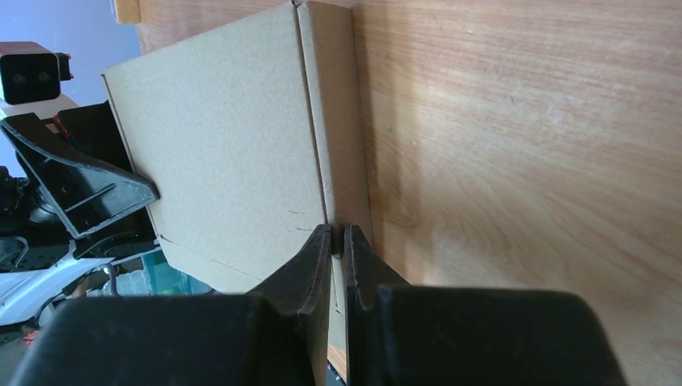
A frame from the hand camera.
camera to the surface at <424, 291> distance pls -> Close to 0.03 m.
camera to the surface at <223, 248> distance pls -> Close to 0.22 m.
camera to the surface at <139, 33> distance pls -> Close to 0.57 m.
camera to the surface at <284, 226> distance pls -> Close to 0.17 m.
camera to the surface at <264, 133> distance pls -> Close to 0.16 m.
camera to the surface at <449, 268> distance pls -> Close to 0.14 m.
